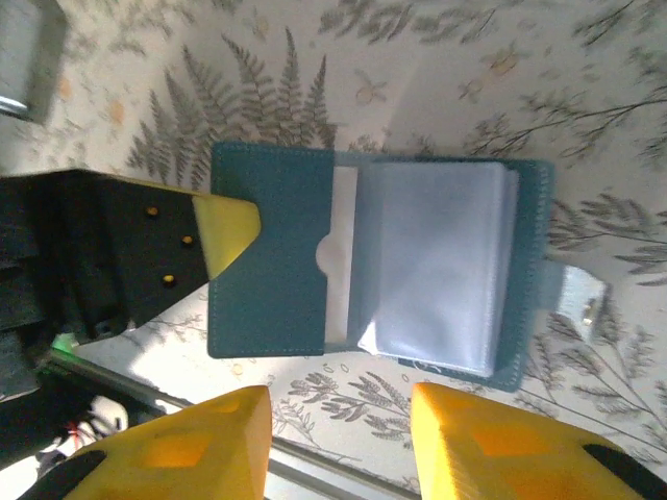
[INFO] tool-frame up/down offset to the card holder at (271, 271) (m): 0.02 down
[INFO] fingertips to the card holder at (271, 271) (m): 0.11
